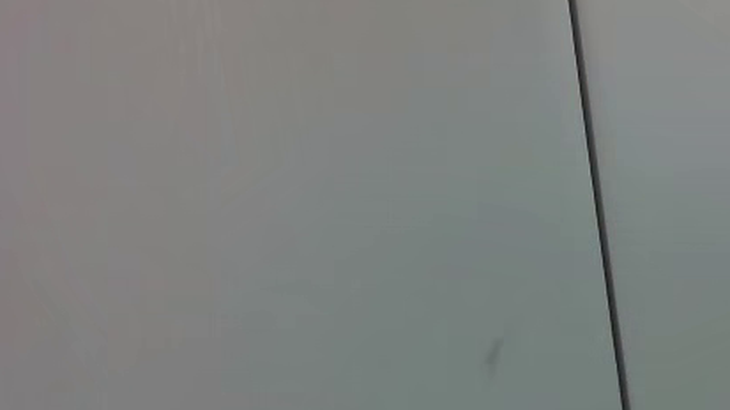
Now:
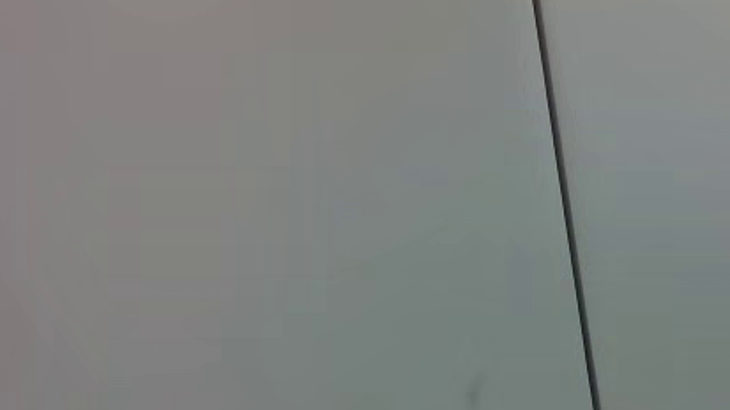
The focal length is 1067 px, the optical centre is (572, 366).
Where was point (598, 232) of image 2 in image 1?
[628, 200]
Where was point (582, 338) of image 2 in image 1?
[609, 312]
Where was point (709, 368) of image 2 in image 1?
out of view
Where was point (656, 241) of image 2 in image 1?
[691, 211]
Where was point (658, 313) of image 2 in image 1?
[691, 288]
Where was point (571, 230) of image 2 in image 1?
[600, 198]
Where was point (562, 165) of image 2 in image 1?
[592, 128]
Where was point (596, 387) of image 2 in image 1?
[623, 365]
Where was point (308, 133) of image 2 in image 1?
[322, 89]
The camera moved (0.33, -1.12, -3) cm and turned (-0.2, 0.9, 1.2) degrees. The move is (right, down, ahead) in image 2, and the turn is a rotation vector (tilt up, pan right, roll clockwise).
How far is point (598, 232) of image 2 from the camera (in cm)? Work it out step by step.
Same point in image 1: (628, 200)
Lens distortion: small
Corrected for the turn = (628, 200) rotated by (0.2, -0.9, -1.2) degrees = (608, 195)
Shift in y = 195 - 232 = -37 px
Pixels from centre = 195 - 366 = -171 px
Depth = (focal length · move down - pixels from centre · move ahead) / shift = (1067 · (-1.12) - (-171) · (-3)) / (-37) = (-1195.04 - 513) / (-37) = -1708.04 / (-37) = 46.2 cm
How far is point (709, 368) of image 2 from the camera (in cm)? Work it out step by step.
Same point in image 1: out of view, so can't triangulate
Estimated depth ≈ 44.3 cm
